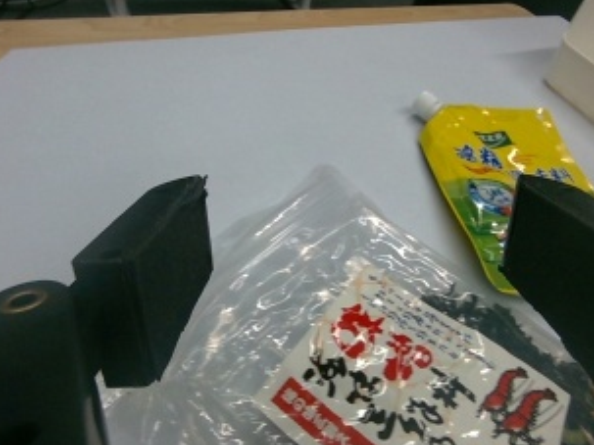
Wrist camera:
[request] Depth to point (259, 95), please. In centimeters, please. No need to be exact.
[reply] roughly 35 cm
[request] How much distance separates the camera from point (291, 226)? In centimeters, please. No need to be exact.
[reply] roughly 27 cm
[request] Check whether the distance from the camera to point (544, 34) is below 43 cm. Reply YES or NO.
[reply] NO
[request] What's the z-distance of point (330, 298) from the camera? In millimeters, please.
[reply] roughly 239 mm
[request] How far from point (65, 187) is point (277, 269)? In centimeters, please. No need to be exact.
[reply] roughly 13 cm
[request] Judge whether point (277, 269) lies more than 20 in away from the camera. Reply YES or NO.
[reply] NO
